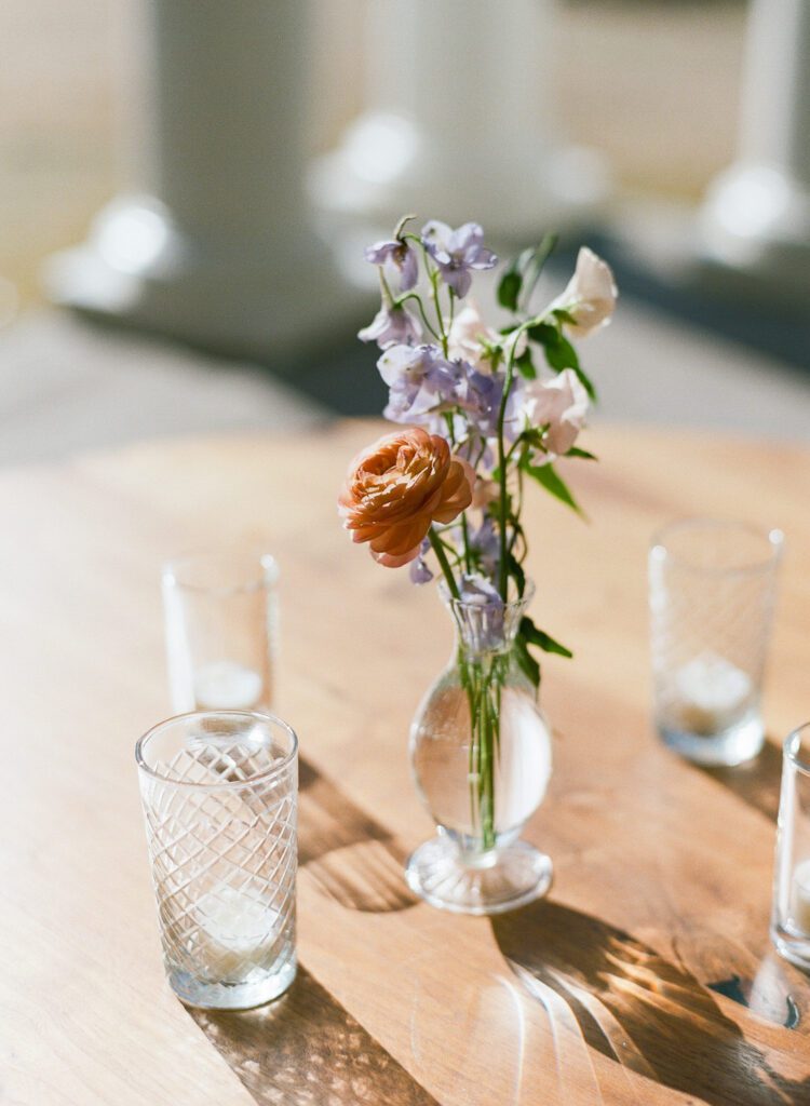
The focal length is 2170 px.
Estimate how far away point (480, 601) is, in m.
0.949
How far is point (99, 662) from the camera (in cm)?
119.0
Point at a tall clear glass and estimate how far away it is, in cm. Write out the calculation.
Location: (224, 853)
Edge pixels: (215, 711), (232, 1008)
Size in the image = sqrt((232 - 215)^2 + (1008 - 711)^2) = 297 px
Actual size: about 12.7 cm
Distance = focal length * actual size / size in the image = 2170 * 12.7 / 297 = 92.8 cm
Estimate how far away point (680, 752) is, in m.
1.119
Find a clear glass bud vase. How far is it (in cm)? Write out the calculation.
Location: (482, 768)
Edge pixels: (477, 914), (486, 604)
Size in the image = sqrt((486 - 477)^2 + (914 - 604)^2) = 310 px
Actual size: about 14.1 cm
Distance = focal length * actual size / size in the image = 2170 * 14.1 / 310 = 98.7 cm
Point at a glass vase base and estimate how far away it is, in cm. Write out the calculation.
Location: (476, 881)
Edge pixels: (405, 876), (550, 879)
Size in the image = sqrt((550 - 405)^2 + (879 - 876)^2) = 145 px
Actual size: about 6.7 cm
Distance = focal length * actual size / size in the image = 2170 * 6.7 / 145 = 100.3 cm
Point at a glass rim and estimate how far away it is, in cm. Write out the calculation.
Location: (223, 783)
Edge pixels: (135, 753), (297, 745)
Size in the image = sqrt((297 - 135)^2 + (753 - 745)^2) = 162 px
Actual size: about 6.8 cm
Distance = focal length * actual size / size in the image = 2170 * 6.8 / 162 = 91.1 cm
